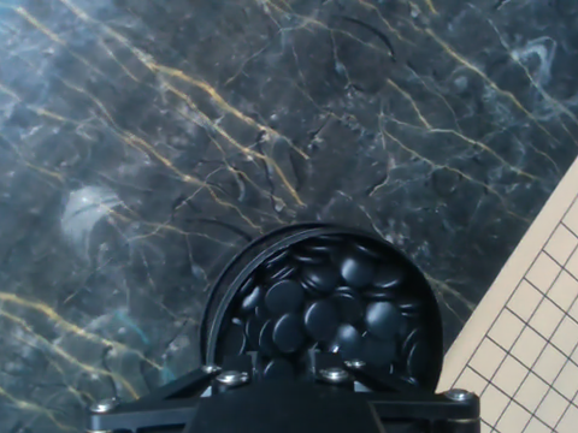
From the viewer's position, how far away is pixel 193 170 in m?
0.31

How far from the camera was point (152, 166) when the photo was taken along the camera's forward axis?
11.85 inches

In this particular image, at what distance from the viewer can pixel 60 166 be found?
28.9 cm

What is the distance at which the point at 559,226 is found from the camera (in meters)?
0.38

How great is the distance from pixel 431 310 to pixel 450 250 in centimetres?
7.1

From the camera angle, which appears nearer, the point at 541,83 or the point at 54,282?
the point at 54,282

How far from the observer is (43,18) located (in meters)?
0.28

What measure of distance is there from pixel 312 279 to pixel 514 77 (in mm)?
199

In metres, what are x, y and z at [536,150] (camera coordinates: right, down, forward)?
(0.167, -0.044, 0.367)

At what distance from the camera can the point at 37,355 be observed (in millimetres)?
292

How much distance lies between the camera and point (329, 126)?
32.7 centimetres

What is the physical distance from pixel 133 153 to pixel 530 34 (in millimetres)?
267

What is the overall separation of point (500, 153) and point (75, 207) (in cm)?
26.5

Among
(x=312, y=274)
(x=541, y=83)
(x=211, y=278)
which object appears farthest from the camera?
(x=541, y=83)

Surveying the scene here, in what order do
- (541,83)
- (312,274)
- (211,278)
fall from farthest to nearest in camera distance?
(541,83) → (211,278) → (312,274)

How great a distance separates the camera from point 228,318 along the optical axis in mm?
278

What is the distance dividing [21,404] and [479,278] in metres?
0.28

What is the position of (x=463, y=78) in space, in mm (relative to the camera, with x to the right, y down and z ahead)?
(111, -88, 348)

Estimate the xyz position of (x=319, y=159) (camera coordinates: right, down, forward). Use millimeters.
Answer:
(19, -34, 327)

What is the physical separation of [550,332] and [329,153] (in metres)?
0.20

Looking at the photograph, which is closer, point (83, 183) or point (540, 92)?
point (83, 183)

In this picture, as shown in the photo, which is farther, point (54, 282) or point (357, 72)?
point (357, 72)

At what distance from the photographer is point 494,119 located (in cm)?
35.7
